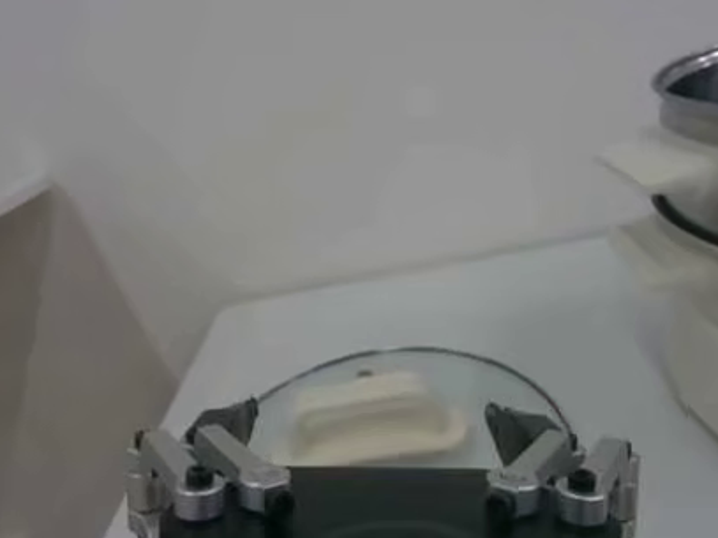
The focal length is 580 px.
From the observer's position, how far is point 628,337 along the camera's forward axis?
0.485 m

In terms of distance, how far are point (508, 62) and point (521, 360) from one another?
1.035 feet

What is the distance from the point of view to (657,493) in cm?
34.3

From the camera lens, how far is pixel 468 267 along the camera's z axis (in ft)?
2.213

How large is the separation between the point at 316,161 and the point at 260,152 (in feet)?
0.214

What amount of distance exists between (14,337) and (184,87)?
423mm

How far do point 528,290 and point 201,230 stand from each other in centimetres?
38.3

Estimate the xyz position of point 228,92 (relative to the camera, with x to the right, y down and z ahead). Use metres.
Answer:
(-0.144, -0.193, 0.639)

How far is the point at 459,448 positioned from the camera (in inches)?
15.90

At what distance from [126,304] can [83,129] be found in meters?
0.222

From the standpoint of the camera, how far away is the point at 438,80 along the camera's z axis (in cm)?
62.1

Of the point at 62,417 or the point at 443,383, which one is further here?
the point at 62,417

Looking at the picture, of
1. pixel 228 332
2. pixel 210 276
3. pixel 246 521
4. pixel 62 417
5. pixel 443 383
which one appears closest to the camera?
pixel 246 521

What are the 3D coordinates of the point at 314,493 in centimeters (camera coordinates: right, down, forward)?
(-1.2, 6.0, 15.4)

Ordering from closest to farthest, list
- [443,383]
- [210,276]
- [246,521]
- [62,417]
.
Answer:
[246,521], [443,383], [210,276], [62,417]

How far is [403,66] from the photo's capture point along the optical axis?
0.618 m

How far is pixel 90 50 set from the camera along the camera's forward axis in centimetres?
63.2

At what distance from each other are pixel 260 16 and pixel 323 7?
0.222 feet

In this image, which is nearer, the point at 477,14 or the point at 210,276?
the point at 477,14

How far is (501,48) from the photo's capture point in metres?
0.605

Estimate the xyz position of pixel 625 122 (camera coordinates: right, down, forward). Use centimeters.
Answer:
(28.4, -15.6, 62.6)

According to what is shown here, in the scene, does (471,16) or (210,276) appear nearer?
(471,16)

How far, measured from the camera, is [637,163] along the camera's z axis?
315 millimetres
